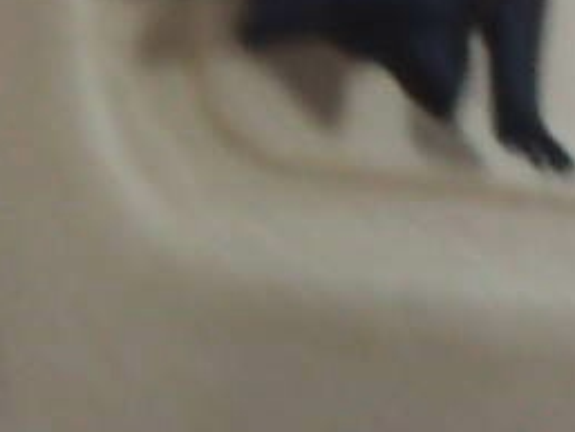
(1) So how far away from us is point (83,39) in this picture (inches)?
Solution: 3.8 in.
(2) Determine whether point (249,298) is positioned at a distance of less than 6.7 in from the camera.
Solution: Yes.
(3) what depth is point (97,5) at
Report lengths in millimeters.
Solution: 95 mm.
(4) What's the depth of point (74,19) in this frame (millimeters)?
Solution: 95 mm.
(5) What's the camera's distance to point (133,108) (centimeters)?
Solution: 9.7 cm.
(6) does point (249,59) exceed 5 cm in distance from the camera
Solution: Yes.
